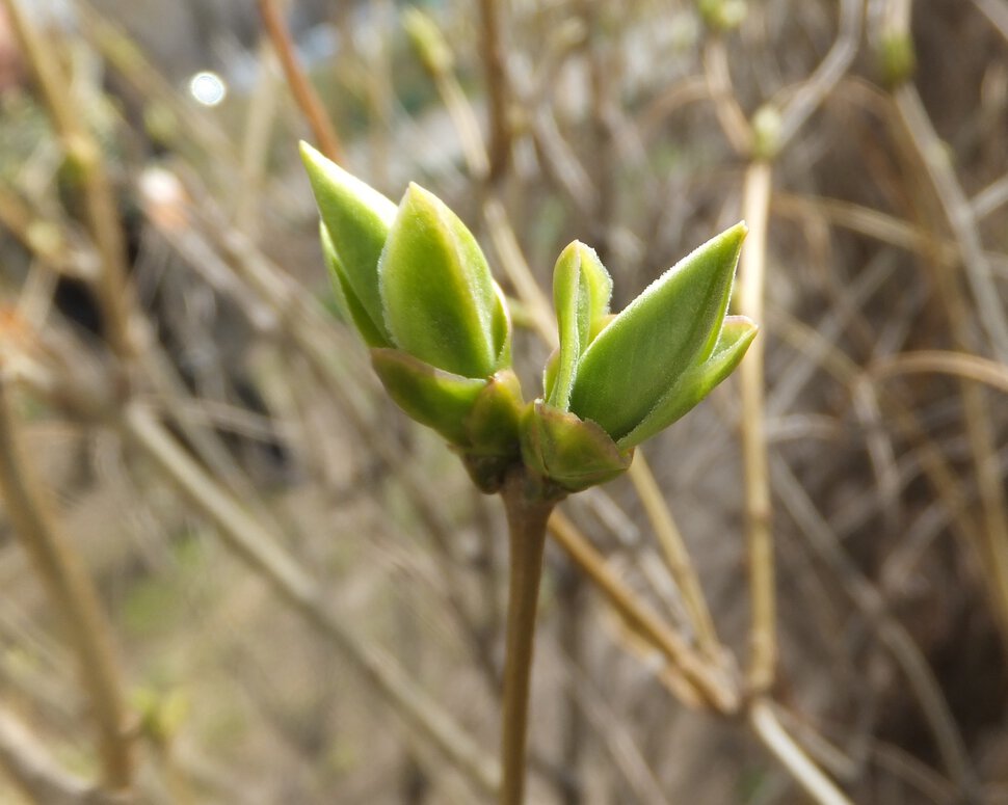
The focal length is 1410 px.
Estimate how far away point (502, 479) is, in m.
0.110
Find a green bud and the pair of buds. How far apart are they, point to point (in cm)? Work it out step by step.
Green bud: at (657, 338), depth ~ 10.5 cm
Pair of buds: at (473, 337), depth ~ 10.7 cm
Offset across the image ~ 1.4 cm
Depth offset = 10.7 - 10.5 = 0.2 cm
Distance = sqrt(offset across the image**2 + depth offset**2) = sqrt(1.4**2 + 0.2**2) = 1.4 cm
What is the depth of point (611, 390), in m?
0.106
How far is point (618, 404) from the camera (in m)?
0.106
